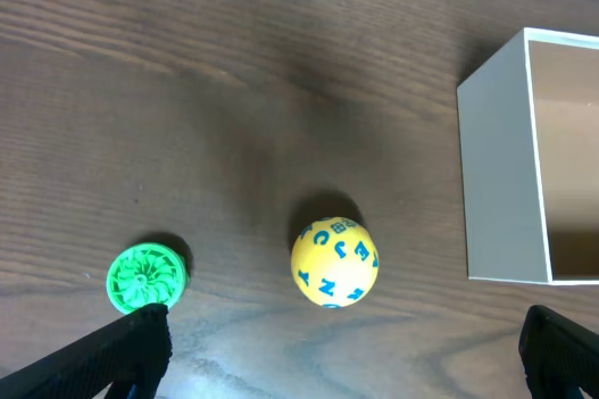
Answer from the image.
If the next step is backing off from the green disc, which way, right or left in the camera image, should the gripper head? Right
If I put my fingers on the right side of the yellow ball, from the camera's view, are they between the yellow ball and the green disc? No
